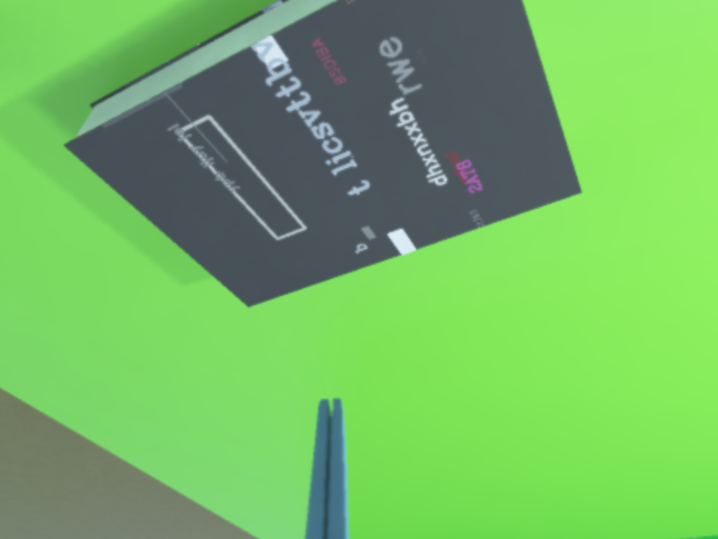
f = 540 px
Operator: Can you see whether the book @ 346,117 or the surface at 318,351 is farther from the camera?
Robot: The surface at 318,351
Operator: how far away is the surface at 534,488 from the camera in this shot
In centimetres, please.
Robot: 58.7 cm
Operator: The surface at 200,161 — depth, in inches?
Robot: 8.6 in
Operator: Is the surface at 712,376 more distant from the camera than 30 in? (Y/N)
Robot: N
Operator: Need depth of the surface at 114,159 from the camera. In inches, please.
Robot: 8.6 in
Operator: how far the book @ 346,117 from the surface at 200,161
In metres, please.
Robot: 0.063 m
